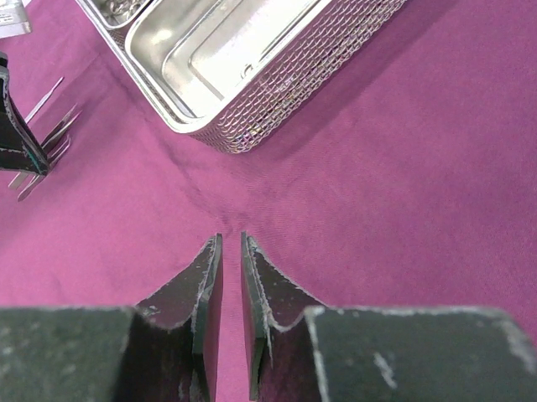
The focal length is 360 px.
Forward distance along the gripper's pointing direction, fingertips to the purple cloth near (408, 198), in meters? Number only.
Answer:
0.060
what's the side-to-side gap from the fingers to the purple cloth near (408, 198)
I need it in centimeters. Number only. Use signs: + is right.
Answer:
10.7
